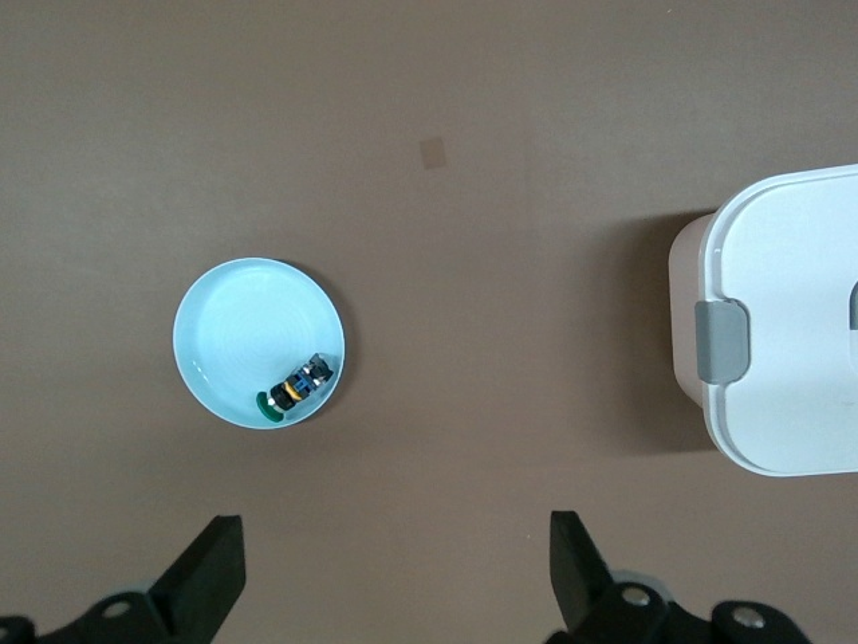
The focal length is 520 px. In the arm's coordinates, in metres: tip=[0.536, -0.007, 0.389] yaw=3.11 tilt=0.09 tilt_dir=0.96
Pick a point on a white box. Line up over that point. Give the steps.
White box: at (786, 336)
Going straight down, the gripper lands at: (441, 325)
Offset right in the image ≈ 0.265 m
Offset up in the image ≈ 0.013 m, ignoring height (the point only appears below the landing spot because of the viewpoint)
Image right, in the arm's axes = (cos(yaw), sin(yaw)) = (cos(3.11), sin(3.11)) = (-1.000, 0.032)
Image up, in the arm's axes = (-sin(yaw), cos(yaw)) = (-0.032, -1.000)
Move = offset right × image right + offset up × image up = 0.265 × (-1.000, 0.032) + 0.013 × (-0.032, -1.000) = (-0.265, -0.005) m
Goal = tip + move = (0.536, -0.007) + (-0.265, -0.005) = (0.271, -0.012) m
Length of the move = √((-0.265)² + (-0.005)²) = 0.265 m
Already lined up (within 0.02 m)? 0.265 ≥ 0.02, so no
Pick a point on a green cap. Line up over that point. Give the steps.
Green cap: at (299, 391)
Going straight down, the gripper lands at: (441, 325)
Offset right in the image ≈ -0.145 m
Offset up in the image ≈ -0.060 m
Image right, in the arm's axes = (cos(yaw), sin(yaw)) = (cos(3.11), sin(3.11)) = (-1.000, 0.032)
Image up, in the arm's axes = (-sin(yaw), cos(yaw)) = (-0.032, -1.000)
Move = offset right × image right + offset up × image up = -0.145 × (-1.000, 0.032) + (-0.060) × (-0.032, -1.000) = (0.147, 0.055) m
Goal = tip + move = (0.536, -0.007) + (0.147, 0.055) = (0.683, 0.048) m
Length of the move = √(0.147² + 0.055²) = 0.157 m
Already lined up (within 0.02 m)? 0.157 ≥ 0.02, so no
